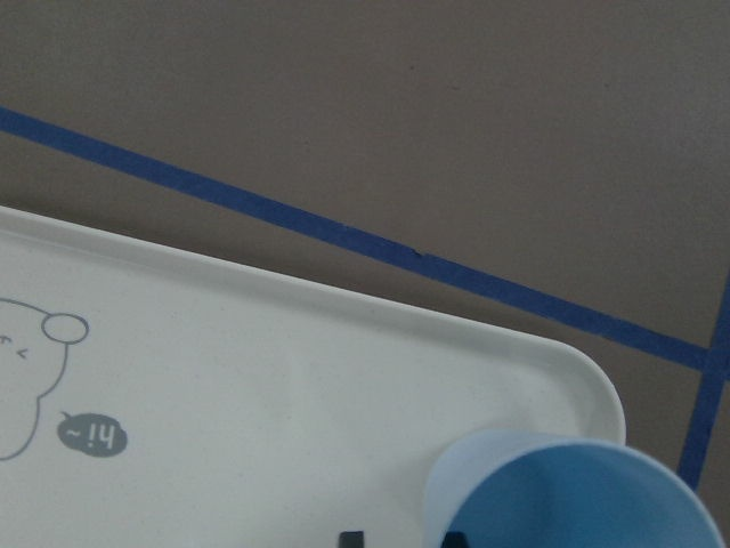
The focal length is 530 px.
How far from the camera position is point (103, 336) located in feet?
0.71

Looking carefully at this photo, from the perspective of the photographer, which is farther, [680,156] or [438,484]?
[680,156]

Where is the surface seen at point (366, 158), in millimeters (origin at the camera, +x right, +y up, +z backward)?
(0, 52, -231)

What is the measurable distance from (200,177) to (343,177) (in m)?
0.06

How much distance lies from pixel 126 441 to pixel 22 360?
54mm

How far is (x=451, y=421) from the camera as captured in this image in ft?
0.70

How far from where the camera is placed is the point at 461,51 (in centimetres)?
23.8

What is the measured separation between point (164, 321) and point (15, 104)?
0.12 m

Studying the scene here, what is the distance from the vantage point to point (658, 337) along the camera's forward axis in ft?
0.73

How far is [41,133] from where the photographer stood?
0.23 metres

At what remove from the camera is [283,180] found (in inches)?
9.01

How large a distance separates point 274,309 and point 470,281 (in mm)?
83

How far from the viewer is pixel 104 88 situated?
23.3cm

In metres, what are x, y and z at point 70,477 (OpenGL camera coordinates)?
(-0.116, -0.079, -0.208)

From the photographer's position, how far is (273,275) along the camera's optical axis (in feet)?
0.71

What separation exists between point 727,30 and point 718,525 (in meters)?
0.22

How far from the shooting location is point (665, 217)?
229 mm

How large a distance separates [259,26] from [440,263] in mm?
134

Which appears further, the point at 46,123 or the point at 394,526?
the point at 46,123

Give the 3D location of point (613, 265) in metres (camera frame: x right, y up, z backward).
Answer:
(0.105, 0.005, -0.226)
